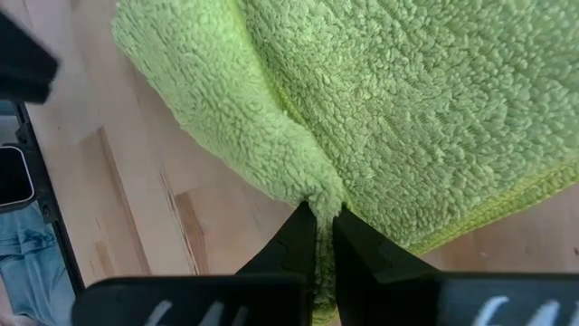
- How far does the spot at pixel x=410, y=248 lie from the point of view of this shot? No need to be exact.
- roughly 10 centimeters
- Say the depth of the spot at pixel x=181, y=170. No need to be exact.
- roughly 15 centimeters
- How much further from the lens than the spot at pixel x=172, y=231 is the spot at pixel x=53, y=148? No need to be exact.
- roughly 6 centimeters
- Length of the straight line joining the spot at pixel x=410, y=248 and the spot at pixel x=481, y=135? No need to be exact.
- roughly 4 centimeters
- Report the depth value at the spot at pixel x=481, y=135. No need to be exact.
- roughly 8 centimeters
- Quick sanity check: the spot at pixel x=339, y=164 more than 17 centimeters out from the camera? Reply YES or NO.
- NO
